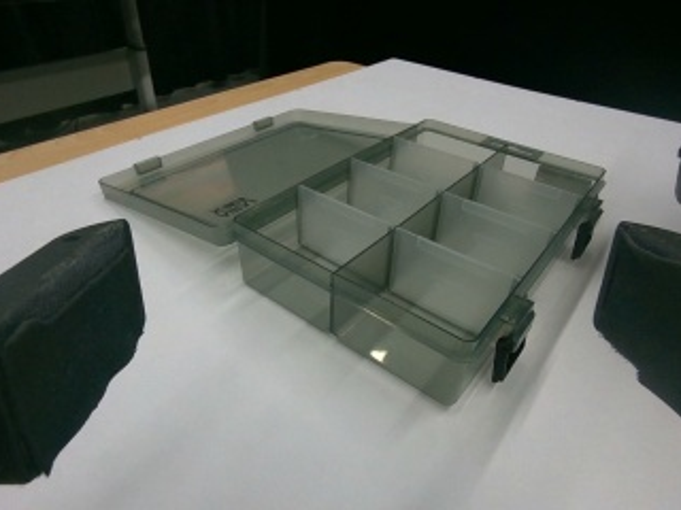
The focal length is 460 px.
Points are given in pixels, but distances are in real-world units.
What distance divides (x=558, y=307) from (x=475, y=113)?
0.967ft

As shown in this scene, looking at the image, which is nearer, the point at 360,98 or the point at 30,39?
the point at 360,98

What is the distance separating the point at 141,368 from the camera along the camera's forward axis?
0.666ft

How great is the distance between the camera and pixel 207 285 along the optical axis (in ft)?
0.819

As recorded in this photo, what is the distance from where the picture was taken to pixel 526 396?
0.201 m

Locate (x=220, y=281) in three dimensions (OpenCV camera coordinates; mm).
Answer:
(-66, 15, 252)

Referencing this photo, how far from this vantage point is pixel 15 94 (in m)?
1.452

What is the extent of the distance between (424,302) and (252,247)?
90mm

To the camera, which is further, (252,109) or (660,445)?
(252,109)

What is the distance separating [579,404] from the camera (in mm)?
198

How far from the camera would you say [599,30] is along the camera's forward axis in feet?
2.539

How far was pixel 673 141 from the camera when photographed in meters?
0.448

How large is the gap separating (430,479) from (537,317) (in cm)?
11.2

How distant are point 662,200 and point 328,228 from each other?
0.273m

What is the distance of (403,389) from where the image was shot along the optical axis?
20.1 cm

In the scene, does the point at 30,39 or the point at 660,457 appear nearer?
the point at 660,457

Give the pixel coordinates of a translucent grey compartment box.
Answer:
(418, 245)

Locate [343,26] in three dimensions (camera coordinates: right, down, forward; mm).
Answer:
(9, -669, 1347)
